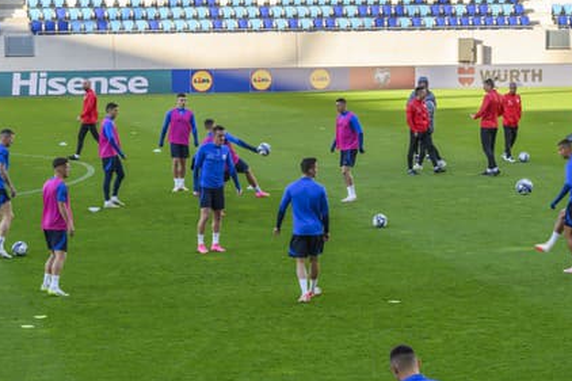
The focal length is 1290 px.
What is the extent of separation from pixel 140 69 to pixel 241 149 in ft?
71.6

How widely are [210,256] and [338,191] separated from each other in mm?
6915

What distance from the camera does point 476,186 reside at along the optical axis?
2705 cm

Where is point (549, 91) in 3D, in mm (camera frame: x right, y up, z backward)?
(11012, 4134, -53813)

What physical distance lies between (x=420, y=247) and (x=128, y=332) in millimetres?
6554

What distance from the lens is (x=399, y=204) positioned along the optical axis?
24.8 metres

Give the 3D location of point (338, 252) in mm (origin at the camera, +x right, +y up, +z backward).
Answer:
(808, -966, -20035)

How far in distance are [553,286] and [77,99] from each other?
1461 inches

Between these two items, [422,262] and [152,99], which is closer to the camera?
[422,262]

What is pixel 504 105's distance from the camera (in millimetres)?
30448

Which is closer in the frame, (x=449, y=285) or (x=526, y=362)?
(x=526, y=362)

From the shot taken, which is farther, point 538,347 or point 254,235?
point 254,235

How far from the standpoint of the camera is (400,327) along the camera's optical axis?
50.0 ft

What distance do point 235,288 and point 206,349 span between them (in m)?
3.28

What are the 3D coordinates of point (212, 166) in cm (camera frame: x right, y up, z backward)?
(-115, 38, -2021)

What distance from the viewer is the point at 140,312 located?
53.3 feet

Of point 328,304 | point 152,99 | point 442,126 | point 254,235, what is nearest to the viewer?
point 328,304

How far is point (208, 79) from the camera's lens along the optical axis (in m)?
55.2

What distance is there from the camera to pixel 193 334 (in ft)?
49.5

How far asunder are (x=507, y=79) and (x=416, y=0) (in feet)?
25.0

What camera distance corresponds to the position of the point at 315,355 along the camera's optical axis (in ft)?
46.2

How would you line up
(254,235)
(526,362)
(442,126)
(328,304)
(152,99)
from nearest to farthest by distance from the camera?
1. (526,362)
2. (328,304)
3. (254,235)
4. (442,126)
5. (152,99)

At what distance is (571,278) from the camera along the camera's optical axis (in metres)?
17.8
